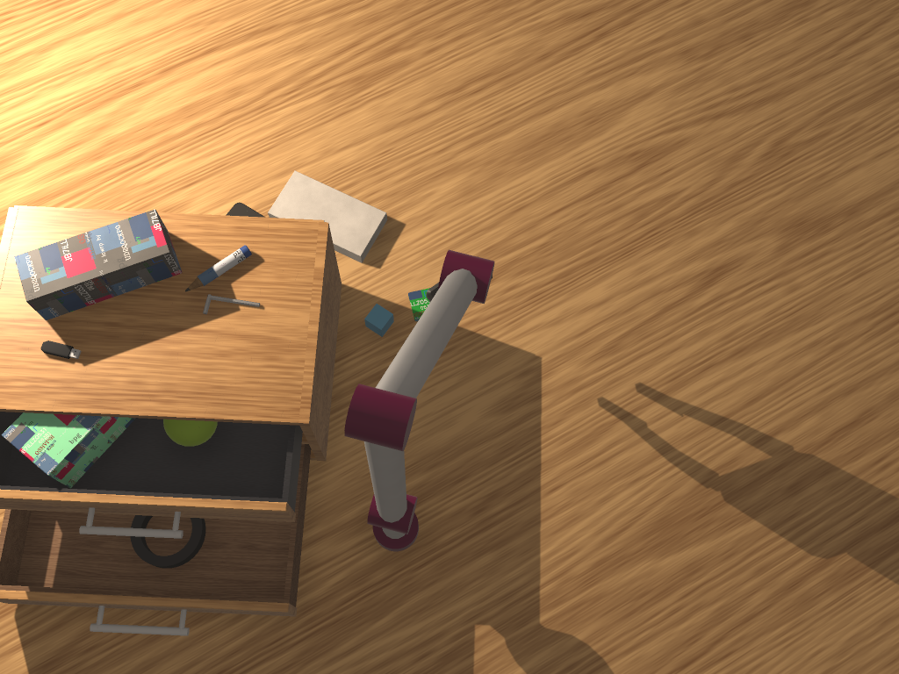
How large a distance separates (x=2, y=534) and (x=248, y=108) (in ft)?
2.727

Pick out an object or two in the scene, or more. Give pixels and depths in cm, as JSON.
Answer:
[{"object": "marker", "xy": [220, 268], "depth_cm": 132.8}, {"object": "box", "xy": [97, 265], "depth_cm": 126.8}]

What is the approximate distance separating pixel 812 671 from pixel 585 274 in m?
0.708

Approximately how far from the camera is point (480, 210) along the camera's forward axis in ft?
5.380

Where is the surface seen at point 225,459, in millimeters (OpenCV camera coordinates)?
(-323, 176, 1352)

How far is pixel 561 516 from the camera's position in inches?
57.31

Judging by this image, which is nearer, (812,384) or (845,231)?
(812,384)

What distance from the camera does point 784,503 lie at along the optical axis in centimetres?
147.1

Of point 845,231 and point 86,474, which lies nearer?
point 86,474

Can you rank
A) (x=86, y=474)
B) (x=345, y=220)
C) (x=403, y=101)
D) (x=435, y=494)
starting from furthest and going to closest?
1. (x=403, y=101)
2. (x=345, y=220)
3. (x=435, y=494)
4. (x=86, y=474)

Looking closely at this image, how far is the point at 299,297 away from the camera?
133.3 centimetres

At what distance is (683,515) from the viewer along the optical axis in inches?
57.50

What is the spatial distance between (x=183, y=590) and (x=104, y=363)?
36.1 cm

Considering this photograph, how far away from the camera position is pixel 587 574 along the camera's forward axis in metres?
1.426

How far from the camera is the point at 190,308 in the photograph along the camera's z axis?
4.340ft

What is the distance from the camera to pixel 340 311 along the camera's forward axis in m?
1.568

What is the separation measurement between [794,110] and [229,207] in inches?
40.88

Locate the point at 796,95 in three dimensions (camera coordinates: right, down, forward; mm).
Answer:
(643, -448, 1738)
